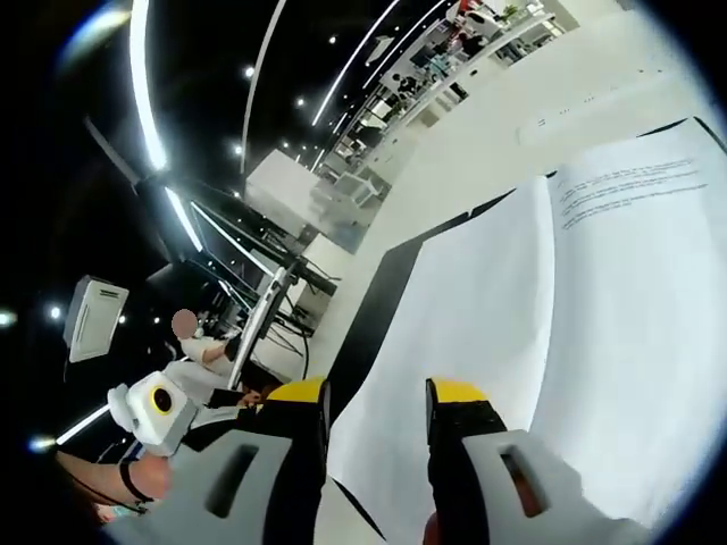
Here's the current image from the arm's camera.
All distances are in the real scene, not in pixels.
straight-line distance point [381, 469] to point [458, 323]: 0.150m.
straight-line distance point [283, 160] to point [402, 379]: 5.025m.
straight-line distance point [566, 384] to point [265, 158]: 5.211m.
larger camera distance point [458, 323] or point [283, 160]: Point [283, 160].
extra depth of point [390, 154] over point [566, 384]: 2.300m.
sensor-to-point [381, 469] distance: 0.160m.
depth reading for point [402, 379]: 0.218m.
estimated depth of point [265, 158]: 4.074m.
